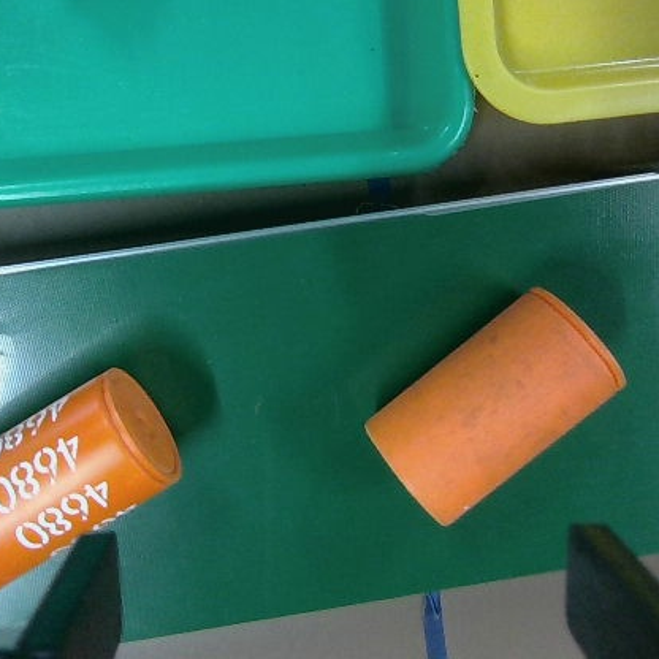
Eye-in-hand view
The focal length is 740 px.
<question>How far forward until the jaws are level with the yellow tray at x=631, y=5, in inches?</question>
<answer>7.6 inches.</answer>
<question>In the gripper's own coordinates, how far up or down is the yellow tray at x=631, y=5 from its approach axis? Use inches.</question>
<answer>Up by 6.4 inches.</answer>
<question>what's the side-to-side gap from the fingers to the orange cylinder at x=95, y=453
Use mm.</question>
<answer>Left by 74 millimeters.</answer>
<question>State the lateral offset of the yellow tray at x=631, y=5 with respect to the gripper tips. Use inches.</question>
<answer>Right by 5.7 inches.</answer>
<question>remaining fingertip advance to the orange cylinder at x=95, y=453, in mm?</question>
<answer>81 millimeters.</answer>
